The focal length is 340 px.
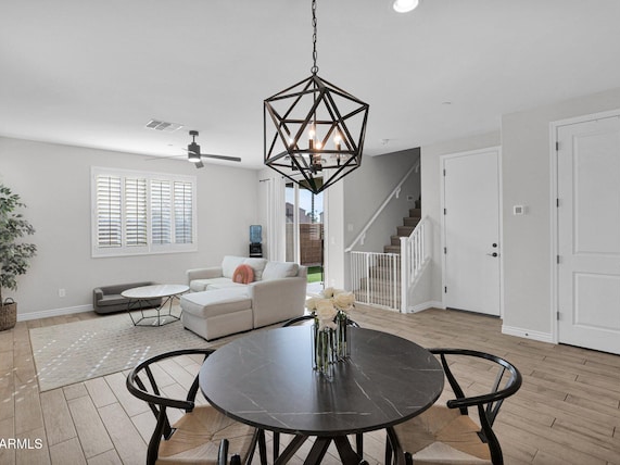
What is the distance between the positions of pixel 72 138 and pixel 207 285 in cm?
293

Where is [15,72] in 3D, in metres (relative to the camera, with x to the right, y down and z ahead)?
(-2.46, -1.34, 2.85)

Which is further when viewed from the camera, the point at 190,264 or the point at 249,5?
the point at 190,264

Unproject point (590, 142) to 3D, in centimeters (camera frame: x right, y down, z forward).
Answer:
(295, -94, 355)

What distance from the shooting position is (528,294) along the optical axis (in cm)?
397

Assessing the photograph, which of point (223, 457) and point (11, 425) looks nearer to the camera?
point (223, 457)

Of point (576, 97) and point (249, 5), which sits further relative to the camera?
point (576, 97)

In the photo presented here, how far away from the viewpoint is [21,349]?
151 inches

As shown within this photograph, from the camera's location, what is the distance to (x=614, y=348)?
3.46m

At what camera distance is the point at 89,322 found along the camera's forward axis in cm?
490

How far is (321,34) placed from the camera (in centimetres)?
231

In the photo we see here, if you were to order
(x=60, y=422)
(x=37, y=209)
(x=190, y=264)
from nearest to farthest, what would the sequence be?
1. (x=60, y=422)
2. (x=37, y=209)
3. (x=190, y=264)

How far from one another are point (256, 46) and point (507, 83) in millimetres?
2354

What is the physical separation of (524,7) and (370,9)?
3.09 ft

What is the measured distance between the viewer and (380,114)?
13.3 feet

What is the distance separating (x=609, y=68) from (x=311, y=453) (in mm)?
3801

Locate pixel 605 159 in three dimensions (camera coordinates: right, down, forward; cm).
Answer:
(303, -75, 347)

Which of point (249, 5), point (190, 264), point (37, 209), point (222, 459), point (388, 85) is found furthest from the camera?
point (190, 264)

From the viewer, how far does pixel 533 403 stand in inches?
101

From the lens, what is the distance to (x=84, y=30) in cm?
227

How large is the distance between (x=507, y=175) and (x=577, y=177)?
2.21ft

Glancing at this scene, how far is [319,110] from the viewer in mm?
3898

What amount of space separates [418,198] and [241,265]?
432 centimetres
